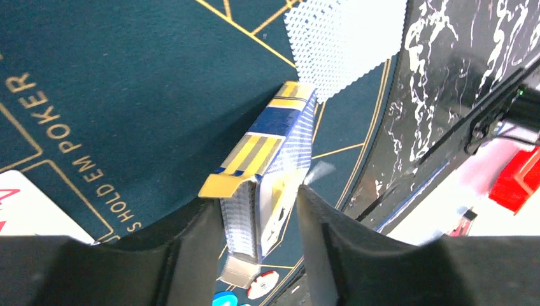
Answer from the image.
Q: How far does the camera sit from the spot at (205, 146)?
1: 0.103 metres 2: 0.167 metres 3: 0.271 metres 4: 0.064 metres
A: 2
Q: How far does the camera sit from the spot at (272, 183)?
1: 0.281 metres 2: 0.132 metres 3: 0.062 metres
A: 2
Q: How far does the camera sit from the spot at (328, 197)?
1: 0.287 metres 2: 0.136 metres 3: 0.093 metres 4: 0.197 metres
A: 1
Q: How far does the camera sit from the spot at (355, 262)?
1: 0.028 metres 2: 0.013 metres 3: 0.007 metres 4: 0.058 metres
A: 4
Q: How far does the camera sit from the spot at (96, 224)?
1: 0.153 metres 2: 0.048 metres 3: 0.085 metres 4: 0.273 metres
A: 1
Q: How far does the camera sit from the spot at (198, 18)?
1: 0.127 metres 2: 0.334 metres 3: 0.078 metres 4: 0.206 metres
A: 1
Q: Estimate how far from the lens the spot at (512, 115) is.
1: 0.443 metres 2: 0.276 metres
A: 1
